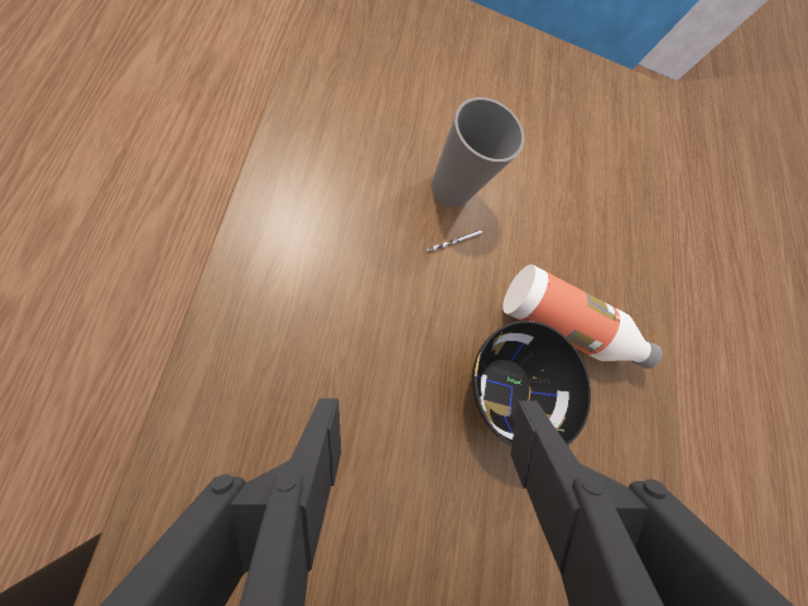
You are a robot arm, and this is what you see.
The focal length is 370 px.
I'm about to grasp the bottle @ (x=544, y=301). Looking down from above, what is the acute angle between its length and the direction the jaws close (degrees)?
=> 22 deg.
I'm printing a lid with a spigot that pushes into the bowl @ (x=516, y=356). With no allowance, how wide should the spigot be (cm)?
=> 12.0 centimeters.
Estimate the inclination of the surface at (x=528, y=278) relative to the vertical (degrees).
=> 1 deg.
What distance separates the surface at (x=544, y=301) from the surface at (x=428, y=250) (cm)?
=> 13.7 centimeters.
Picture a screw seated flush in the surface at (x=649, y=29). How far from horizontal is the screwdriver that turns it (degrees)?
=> 0 deg.
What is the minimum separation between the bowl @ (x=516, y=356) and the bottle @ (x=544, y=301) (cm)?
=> 1.2 centimeters.
